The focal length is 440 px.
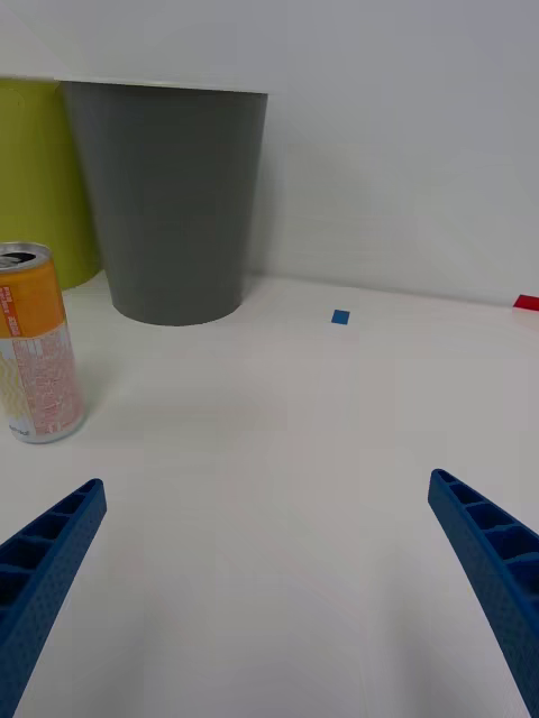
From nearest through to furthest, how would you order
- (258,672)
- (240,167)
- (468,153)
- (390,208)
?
(258,672) < (240,167) < (468,153) < (390,208)

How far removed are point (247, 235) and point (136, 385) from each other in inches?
8.46

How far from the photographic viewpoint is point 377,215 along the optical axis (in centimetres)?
55.1

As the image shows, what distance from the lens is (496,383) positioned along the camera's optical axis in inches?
16.43

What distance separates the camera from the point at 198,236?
432 millimetres

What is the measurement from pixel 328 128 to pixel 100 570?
0.50 meters

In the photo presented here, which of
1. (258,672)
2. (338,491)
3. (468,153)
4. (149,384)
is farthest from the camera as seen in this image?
(468,153)

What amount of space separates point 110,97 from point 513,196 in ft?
1.45

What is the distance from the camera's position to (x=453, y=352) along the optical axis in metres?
0.46

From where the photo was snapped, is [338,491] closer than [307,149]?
Yes

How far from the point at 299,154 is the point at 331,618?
0.49 m

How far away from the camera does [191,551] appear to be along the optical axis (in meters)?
0.25

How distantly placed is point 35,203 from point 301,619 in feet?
1.59

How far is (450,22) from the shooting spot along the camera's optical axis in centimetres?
43.6

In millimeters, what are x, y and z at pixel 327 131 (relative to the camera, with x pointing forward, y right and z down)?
(510, 72, -269)

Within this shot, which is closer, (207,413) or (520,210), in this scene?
(207,413)

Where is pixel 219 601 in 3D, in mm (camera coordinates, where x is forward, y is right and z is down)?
(222, -23, 122)

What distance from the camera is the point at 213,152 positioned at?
15.40 inches

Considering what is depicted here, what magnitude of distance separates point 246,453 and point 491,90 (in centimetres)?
45.4

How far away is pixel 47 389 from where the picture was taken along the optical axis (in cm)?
29.3

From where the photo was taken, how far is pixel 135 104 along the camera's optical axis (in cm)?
35.2

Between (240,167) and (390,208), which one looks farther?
(390,208)

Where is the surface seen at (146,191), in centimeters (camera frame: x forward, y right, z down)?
(39.8, -10.7, -15.5)
